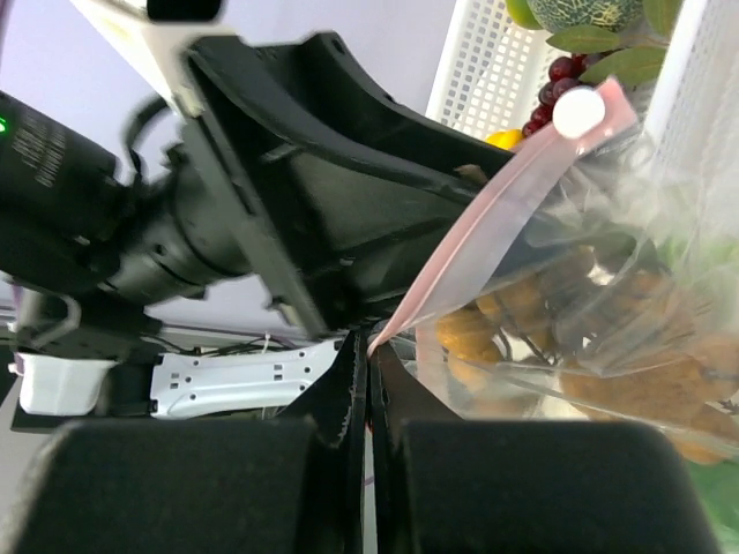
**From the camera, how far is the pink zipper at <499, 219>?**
approx. 5.3 inches

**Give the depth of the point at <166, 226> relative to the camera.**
approx. 7.3 inches

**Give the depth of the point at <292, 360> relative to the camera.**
approx. 18.2 inches

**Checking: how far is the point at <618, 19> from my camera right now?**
approx. 14.1 inches

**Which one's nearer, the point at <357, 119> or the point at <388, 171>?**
the point at <388, 171>

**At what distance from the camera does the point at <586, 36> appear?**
approx. 14.6 inches

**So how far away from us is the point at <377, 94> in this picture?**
approx. 7.2 inches

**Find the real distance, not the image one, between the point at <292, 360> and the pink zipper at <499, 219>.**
approx. 14.3 inches

